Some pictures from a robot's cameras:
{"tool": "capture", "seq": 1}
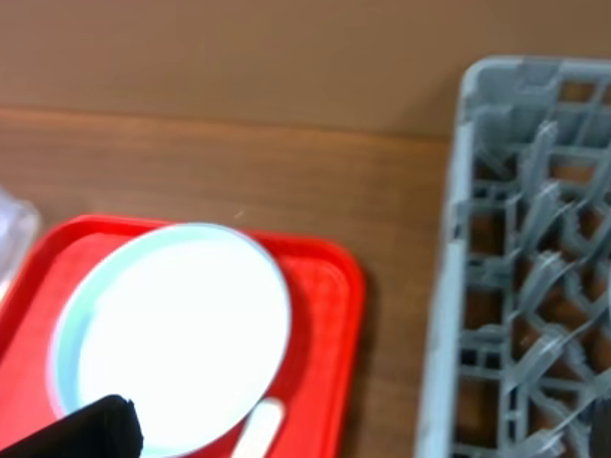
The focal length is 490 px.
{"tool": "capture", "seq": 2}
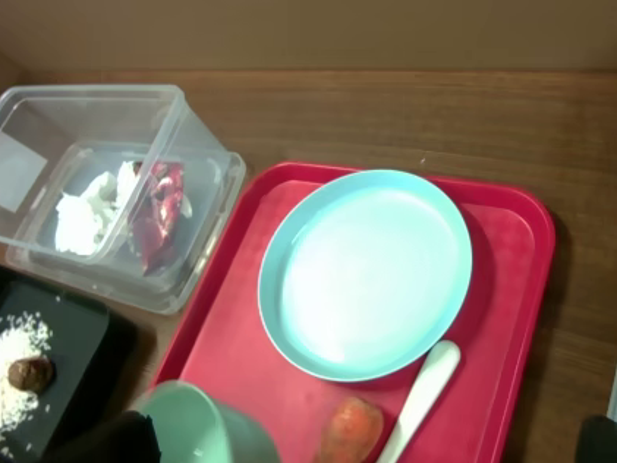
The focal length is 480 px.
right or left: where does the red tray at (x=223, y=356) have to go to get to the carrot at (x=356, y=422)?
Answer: right
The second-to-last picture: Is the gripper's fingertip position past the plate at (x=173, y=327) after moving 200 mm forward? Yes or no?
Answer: No
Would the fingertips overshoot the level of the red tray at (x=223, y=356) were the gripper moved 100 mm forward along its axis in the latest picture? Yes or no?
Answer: No
